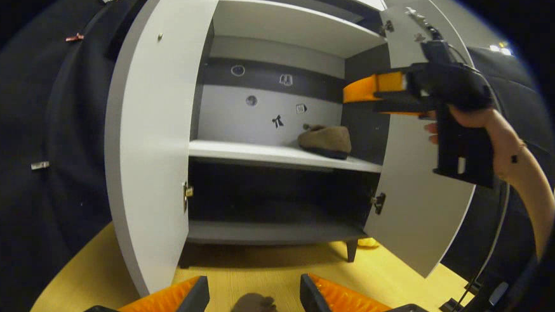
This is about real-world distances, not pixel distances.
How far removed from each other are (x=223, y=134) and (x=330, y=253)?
579mm

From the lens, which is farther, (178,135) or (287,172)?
(287,172)

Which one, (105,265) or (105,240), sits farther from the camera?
(105,240)

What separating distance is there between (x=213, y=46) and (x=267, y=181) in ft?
1.988

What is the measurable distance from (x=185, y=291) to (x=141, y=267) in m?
0.098

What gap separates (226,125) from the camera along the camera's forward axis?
26.67 inches

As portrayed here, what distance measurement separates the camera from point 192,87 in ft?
1.148

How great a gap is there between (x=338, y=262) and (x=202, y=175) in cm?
55.8

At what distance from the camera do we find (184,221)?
1.148 feet

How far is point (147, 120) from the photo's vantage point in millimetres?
172

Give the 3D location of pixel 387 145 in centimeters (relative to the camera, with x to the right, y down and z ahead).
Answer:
(29.7, -4.2, 49.6)

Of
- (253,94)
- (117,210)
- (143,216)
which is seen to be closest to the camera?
(117,210)

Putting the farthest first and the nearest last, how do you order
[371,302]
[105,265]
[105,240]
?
1. [105,240]
2. [105,265]
3. [371,302]

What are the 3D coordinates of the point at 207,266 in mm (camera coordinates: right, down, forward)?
(-174, 315, 419)

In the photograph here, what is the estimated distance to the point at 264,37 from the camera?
636 mm

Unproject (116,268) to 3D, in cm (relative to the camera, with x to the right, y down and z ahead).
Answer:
(-39.3, 30.0, 30.4)

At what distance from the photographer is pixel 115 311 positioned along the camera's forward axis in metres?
0.046

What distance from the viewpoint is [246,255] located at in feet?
1.651

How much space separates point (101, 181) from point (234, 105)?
0.751m

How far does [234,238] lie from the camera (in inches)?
15.78

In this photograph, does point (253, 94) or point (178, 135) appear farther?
point (253, 94)

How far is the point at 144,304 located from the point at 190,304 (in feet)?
0.098

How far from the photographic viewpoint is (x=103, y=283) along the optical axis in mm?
239
